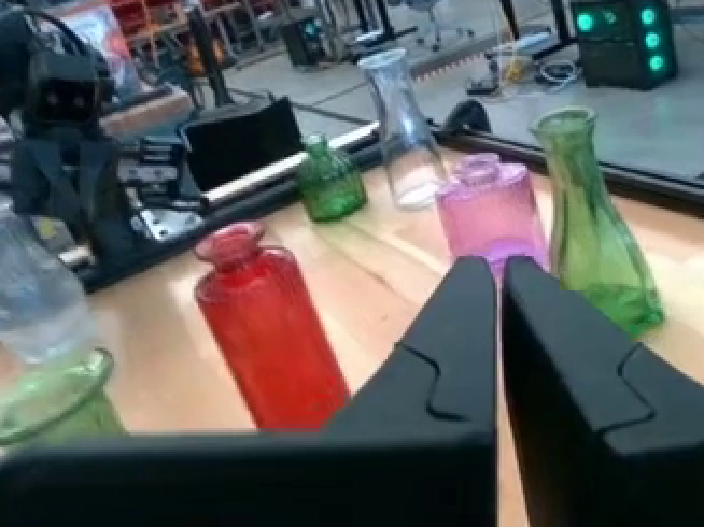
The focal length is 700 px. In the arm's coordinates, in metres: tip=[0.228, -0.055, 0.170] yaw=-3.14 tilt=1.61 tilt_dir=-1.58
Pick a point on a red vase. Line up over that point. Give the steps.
Red vase: at (252, 289)
Where the gripper would land: below the picture
Error right in the picture ≈ -0.112 m
Error up in the picture ≈ 0.187 m
Picture right, in the arm's axes = (cos(yaw), sin(yaw)) = (cos(-3.14), sin(-3.14)) = (-1.000, -0.002)
Picture up, in the arm's axes = (-sin(yaw), cos(yaw)) = (0.002, -1.000)
Move = error right × picture right + error up × picture up = -0.112 × (-1.000, -0.002) + 0.187 × (0.002, -1.000) = (0.112, -0.187) m
Goal = tip + move = (0.228, -0.055) + (0.112, -0.187) = (0.340, -0.242) m
Distance to move = √(0.112² + (-0.187)²) = 0.218 m
Lined up to begin with (within 0.02 m)? 0.218 ≥ 0.02, so no
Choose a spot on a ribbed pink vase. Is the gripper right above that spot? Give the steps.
Ribbed pink vase: at (487, 201)
Where the gripper would land: below the picture
Error right in the picture ≈ 0.000 m
Error up in the picture ≈ 0.349 m
Picture right, in the arm's axes = (cos(yaw), sin(yaw)) = (cos(-3.14), sin(-3.14)) = (-1.000, -0.002)
Picture up, in the arm's axes = (-sin(yaw), cos(yaw)) = (0.002, -1.000)
Move = error right × picture right + error up × picture up = 0.000 × (-1.000, -0.002) + 0.349 × (0.002, -1.000) = (0.001, -0.349) m
Goal = tip + move = (0.228, -0.055) + (0.001, -0.349) = (0.229, -0.404) m
Distance to move = √(0.001² + (-0.349)²) = 0.349 m
Lined up (within 0.02 m)? 0.349 ≥ 0.02, so no
